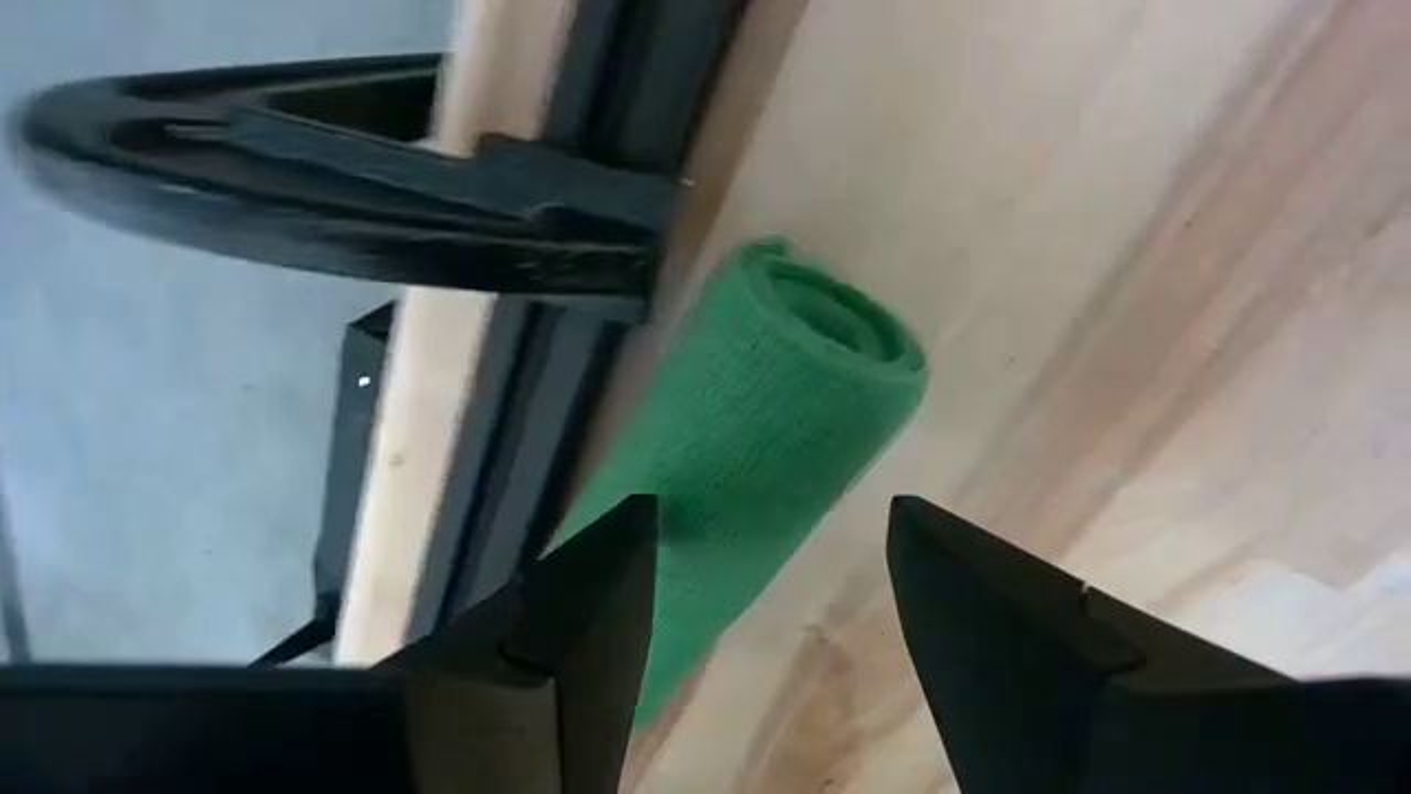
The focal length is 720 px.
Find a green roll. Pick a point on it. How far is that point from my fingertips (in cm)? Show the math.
Where the fingertips would meet: at (775, 523), depth: about 10.9 cm
Green roll: at (781, 400), depth: about 10.0 cm
Ahead = object depth - fingertip depth = 10.0 - 10.9 = -0.9 cm
Right of the fingertips: about 0.0 cm
Down from the fingertips: about -1.9 cm
Straight-line distance = sqrt(ahead^2 + right^2 + down^2) = sqrt((-0.9)^2 + 0.0^2 + (-1.9)^2) = 2.1 cm
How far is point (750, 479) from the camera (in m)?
0.11
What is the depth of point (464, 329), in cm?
14.0
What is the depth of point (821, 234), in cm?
12.2
